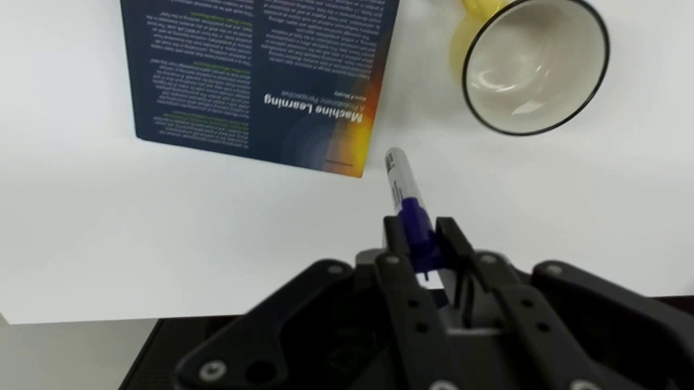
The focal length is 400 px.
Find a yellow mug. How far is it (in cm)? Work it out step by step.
Pixel: (528, 44)
Endpoints: (450, 67), (606, 67)
Size in the image = 606 − 450 = 156 px
True size ≈ 11.4 cm
Distance = focal length × true size / size in the image = 400 × 11.4 / 156 = 29.2 cm
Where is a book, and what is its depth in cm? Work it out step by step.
Pixel: (256, 71)
Endpoints: (131, 88), (380, 88)
Size in the image = 380 − 131 = 249 px
True size ≈ 20.8 cm
Distance = focal length × true size / size in the image = 400 × 20.8 / 249 = 33.4 cm
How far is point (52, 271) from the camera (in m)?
0.498
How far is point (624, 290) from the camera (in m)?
0.112
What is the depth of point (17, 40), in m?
0.350
